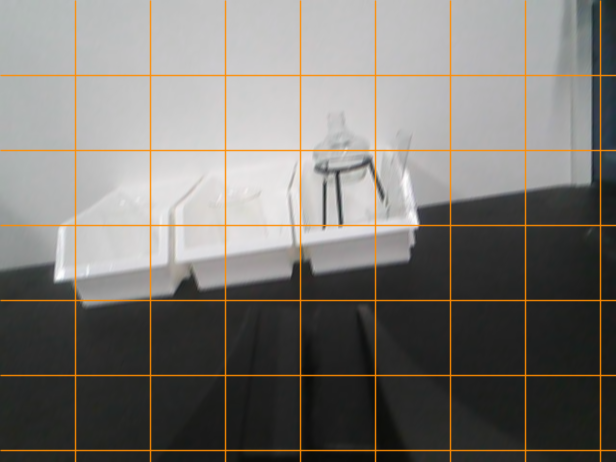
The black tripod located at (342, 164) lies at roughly 62.8 centimetres from the camera.
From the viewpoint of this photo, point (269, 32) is 73.6 centimetres away.
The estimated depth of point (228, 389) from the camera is 8.4 centimetres.
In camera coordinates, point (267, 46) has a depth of 74.3 centimetres.
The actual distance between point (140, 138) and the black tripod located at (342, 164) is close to 37.0 centimetres.
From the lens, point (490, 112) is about 76.8 centimetres away.
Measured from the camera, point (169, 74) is 76.0 centimetres away.
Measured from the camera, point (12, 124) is 79.3 centimetres away.
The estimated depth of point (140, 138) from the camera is 79.5 centimetres.
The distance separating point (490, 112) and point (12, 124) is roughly 78.1 centimetres.
